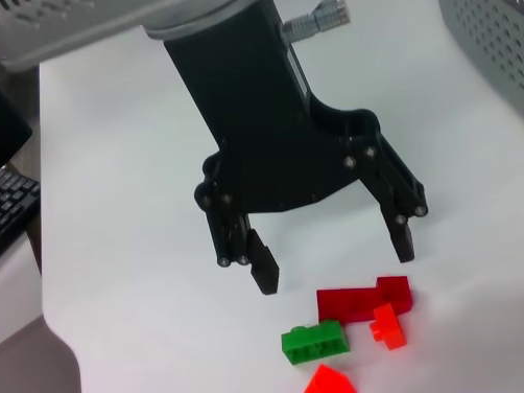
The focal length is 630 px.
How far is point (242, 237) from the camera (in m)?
0.30
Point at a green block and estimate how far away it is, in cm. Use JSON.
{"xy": [320, 341], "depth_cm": 30.7}
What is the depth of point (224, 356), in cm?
33.7
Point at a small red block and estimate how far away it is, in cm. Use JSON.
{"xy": [395, 289], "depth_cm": 32.2}
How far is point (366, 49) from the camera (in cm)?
47.0
